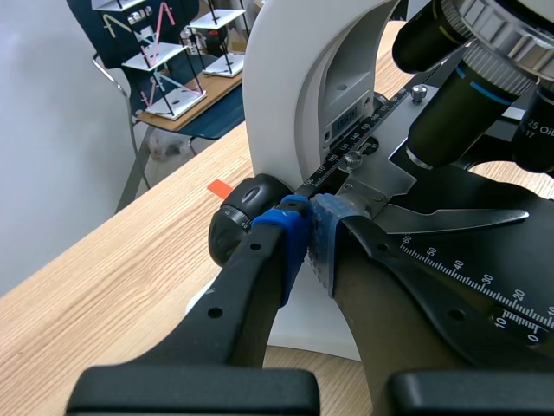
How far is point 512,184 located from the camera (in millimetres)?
139

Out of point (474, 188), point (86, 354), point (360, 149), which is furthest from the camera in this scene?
point (86, 354)

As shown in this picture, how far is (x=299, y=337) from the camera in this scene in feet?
0.858

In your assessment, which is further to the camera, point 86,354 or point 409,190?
point 86,354

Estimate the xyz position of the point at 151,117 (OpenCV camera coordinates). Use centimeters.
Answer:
(-42.9, -32.4, 113.5)

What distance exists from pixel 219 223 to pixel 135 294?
19.8 cm

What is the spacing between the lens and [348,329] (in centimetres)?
24.6

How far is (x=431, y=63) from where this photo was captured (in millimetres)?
144

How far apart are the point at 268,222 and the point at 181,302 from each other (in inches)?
10.37

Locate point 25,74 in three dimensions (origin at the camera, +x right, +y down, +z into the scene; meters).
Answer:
(-0.804, -0.443, 1.064)

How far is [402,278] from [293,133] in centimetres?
11.6

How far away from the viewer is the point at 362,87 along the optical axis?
7.54 inches

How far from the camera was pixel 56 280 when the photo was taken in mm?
379

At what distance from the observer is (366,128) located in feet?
0.575

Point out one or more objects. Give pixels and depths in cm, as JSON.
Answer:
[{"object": "scale", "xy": [467, 277], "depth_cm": 11.7}]

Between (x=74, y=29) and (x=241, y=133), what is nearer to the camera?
(x=241, y=133)

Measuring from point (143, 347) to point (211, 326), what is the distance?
0.291 meters

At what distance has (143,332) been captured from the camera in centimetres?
32.4
